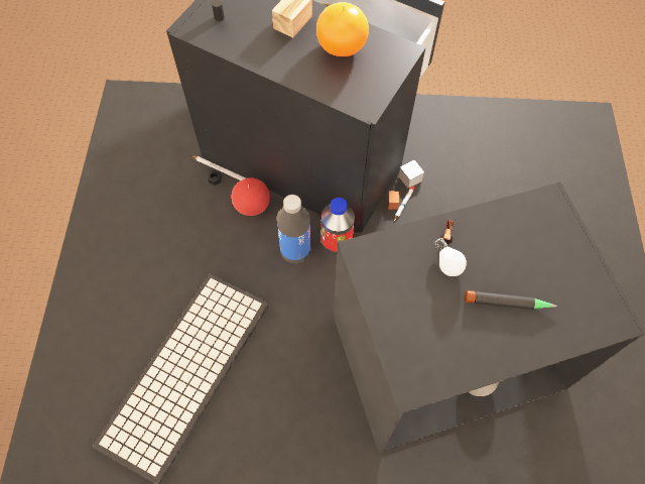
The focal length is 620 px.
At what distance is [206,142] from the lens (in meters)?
1.27

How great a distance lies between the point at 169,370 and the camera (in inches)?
43.31

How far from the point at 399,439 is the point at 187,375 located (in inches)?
15.05

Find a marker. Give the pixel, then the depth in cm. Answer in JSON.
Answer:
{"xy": [505, 300], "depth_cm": 84.1}

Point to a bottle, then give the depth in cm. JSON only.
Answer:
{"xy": [293, 230], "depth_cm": 110.1}

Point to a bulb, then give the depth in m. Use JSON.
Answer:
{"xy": [449, 259], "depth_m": 0.848}

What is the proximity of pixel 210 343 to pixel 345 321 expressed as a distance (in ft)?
0.85

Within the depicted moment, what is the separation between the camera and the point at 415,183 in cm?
129.7

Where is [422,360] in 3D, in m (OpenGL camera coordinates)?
(0.133, -0.157, -0.818)

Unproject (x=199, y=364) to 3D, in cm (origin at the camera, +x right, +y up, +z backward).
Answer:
(-21.8, -21.6, -110.8)

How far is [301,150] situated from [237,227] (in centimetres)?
24.0

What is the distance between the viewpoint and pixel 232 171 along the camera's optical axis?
130.6 cm

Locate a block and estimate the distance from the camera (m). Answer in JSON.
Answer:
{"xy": [291, 15], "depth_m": 0.994}

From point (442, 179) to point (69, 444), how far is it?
0.86 m

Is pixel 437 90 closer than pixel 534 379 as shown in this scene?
No

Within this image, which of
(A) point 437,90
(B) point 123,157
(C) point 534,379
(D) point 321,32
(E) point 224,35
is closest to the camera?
(D) point 321,32

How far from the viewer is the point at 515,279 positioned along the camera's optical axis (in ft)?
2.86

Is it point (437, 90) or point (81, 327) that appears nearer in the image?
point (81, 327)

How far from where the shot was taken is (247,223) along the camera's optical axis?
125.7 cm

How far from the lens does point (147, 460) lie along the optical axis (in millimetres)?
1031

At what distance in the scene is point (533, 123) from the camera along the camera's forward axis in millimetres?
1381
